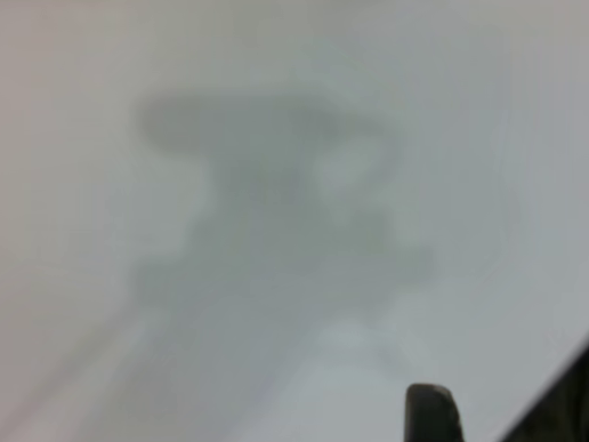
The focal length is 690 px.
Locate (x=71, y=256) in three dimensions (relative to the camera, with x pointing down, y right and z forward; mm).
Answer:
(17, -108, 343)

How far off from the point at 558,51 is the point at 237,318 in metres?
0.233

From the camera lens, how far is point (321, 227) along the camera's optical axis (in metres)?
0.372

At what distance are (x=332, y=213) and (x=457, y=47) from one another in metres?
0.112

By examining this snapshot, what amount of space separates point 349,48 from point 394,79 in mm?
29

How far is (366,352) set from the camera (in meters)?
0.387

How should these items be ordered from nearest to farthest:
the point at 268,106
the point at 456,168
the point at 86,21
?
the point at 86,21, the point at 268,106, the point at 456,168

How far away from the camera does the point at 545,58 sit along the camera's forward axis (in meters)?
0.392

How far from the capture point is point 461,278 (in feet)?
1.298

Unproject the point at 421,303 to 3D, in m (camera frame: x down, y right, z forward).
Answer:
(0.047, 0.072, 0.392)

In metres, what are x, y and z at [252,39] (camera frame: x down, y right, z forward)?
(-0.091, -0.021, 0.352)

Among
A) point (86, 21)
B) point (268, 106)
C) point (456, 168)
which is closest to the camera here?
point (86, 21)

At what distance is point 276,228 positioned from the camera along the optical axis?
0.366 m

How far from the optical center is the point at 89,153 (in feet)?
1.112

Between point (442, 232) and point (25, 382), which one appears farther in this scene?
point (442, 232)

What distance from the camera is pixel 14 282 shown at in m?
0.338

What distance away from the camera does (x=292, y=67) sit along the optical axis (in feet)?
1.174

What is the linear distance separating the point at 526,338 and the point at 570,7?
192mm

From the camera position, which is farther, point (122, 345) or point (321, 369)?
point (321, 369)

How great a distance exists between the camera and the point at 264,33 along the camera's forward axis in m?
0.353

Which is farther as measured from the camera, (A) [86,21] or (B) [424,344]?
(B) [424,344]

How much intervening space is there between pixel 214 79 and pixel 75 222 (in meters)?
0.097

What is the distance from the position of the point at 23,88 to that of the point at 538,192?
279 mm
